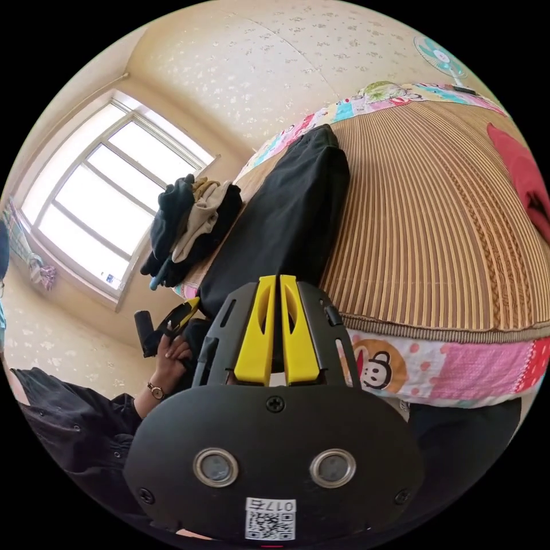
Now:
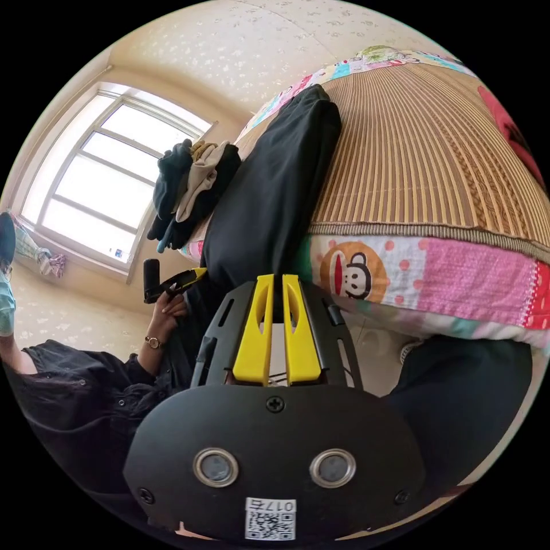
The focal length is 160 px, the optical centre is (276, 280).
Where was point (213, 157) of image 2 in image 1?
[215, 197]
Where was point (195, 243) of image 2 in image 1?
[190, 287]
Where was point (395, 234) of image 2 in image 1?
[420, 338]
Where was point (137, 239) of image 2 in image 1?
[130, 267]
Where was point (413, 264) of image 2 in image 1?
[433, 365]
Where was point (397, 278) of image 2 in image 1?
[416, 375]
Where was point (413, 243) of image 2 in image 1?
[436, 347]
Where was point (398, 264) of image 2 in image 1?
[419, 365]
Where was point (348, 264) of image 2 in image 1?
[370, 359]
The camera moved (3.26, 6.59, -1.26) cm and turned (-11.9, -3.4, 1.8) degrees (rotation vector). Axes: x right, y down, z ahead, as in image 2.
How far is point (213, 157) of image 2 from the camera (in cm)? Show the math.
Match in image 1: (215, 197)
Lens distortion: too large to triangulate
Estimated depth ≈ 49.0 cm
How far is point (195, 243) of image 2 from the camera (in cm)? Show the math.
Match in image 1: (190, 287)
Lens distortion: too large to triangulate
Estimated depth ≈ 56.1 cm
